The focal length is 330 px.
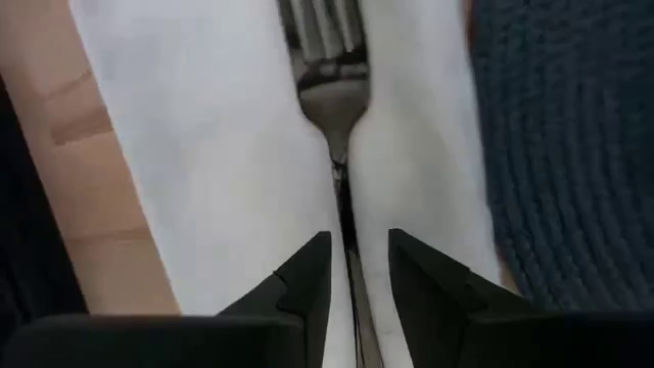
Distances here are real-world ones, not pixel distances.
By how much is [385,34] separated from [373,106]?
0.023 meters

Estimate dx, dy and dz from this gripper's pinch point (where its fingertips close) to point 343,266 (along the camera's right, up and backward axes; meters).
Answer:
(-0.005, -0.012, -0.020)

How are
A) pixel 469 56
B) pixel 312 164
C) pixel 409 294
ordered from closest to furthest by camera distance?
pixel 409 294 < pixel 469 56 < pixel 312 164

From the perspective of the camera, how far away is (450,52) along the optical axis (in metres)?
0.104

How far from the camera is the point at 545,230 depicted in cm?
10.9

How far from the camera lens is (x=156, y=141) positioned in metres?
0.138

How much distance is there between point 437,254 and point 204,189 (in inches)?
3.81

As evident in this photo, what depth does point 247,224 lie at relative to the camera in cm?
13.6

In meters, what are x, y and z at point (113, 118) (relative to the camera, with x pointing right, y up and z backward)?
(-0.092, 0.030, -0.140)

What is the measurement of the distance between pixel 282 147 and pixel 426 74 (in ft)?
0.186

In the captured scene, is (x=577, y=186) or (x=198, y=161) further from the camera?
(x=198, y=161)

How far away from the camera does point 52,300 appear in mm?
162

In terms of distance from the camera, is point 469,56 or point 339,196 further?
point 339,196

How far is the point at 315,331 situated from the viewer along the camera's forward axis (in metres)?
0.070

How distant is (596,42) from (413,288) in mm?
88

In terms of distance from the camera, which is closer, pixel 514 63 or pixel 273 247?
pixel 514 63

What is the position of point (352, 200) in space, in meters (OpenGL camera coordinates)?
(0.008, -0.005, -0.123)

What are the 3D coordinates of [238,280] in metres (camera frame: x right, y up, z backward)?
(-0.039, -0.040, -0.143)

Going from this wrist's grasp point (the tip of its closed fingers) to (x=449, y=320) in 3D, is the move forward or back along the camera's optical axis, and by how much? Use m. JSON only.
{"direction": "back", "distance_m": 0.048}

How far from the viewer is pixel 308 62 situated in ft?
0.379

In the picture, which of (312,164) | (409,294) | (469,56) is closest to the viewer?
(409,294)

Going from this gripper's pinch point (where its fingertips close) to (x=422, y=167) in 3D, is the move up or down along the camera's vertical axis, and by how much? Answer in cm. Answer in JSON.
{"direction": "up", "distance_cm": 2.6}

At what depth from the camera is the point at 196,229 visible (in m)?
0.143

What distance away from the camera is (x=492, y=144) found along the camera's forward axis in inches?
4.22

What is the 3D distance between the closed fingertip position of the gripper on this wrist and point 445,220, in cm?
3.2

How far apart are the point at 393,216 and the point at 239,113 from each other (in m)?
0.069

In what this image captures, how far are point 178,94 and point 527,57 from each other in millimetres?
124
